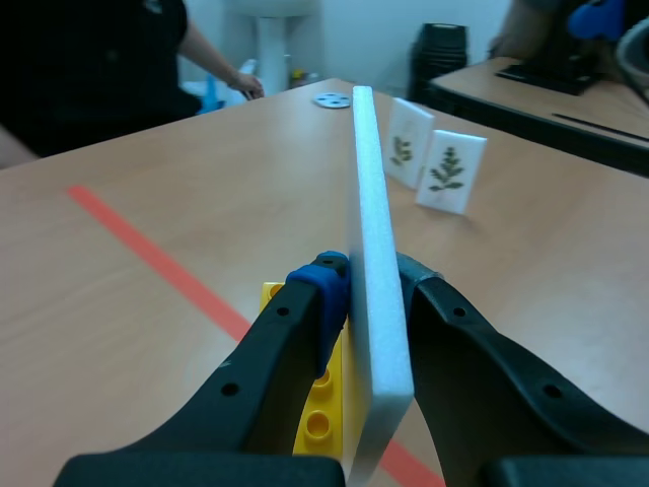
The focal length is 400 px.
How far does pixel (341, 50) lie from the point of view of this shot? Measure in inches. 91.0in from the camera.
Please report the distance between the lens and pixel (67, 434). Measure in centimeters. Estimated at 25.0cm.
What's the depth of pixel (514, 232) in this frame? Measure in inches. 17.7in from the camera.
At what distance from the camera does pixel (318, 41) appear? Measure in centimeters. About 233.9cm from the camera.
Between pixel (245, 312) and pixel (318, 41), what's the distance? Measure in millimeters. I'd say 2385mm.
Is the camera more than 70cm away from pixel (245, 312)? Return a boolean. false
